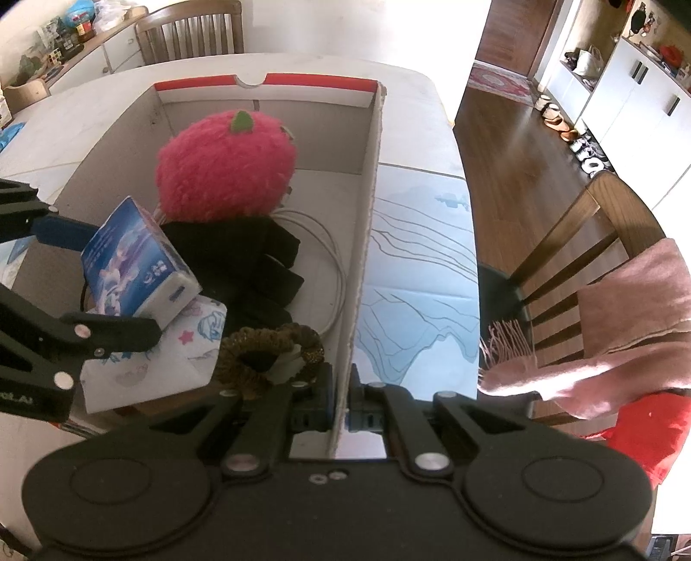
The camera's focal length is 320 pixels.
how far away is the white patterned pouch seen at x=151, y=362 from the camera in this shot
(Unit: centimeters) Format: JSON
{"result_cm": 13.2}
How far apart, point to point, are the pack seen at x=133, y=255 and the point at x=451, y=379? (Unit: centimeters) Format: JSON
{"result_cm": 22.4}
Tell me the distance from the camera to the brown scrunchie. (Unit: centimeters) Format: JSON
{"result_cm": 15.5}
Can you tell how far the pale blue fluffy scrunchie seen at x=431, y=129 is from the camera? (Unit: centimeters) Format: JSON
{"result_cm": null}
